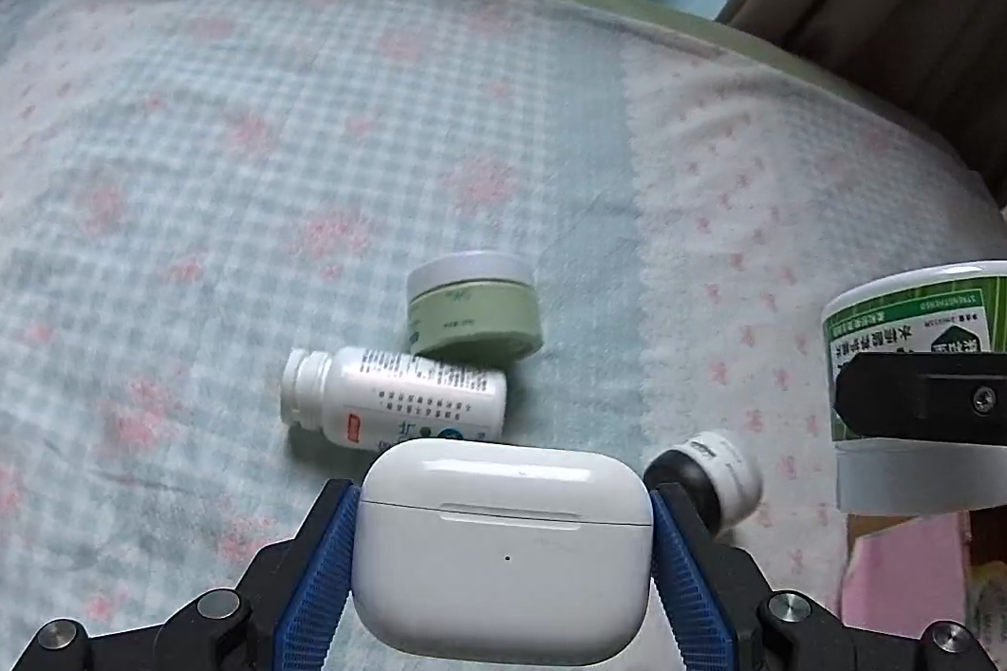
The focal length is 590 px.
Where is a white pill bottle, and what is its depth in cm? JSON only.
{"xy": [393, 399], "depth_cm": 26.2}
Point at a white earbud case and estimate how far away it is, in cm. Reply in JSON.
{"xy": [502, 549], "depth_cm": 10.0}
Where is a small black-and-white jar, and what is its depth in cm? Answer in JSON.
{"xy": [711, 482], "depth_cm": 27.0}
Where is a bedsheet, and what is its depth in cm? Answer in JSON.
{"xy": [32, 335], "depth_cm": 26.5}
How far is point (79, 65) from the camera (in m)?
0.360
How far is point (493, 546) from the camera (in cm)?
10.0
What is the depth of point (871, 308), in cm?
11.8
